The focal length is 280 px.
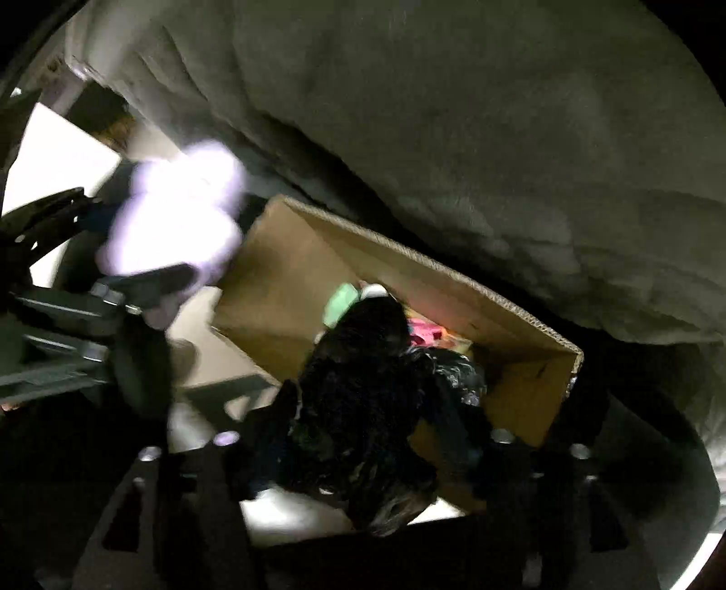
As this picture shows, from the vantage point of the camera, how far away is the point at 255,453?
0.065 metres

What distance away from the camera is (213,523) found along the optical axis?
39 mm

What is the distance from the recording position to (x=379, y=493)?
0.088 metres

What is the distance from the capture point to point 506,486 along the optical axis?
0.055m

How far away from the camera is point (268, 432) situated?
0.241ft

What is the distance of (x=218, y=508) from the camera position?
4.3 centimetres

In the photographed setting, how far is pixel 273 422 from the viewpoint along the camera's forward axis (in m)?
0.078

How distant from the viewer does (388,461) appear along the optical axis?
0.092 meters
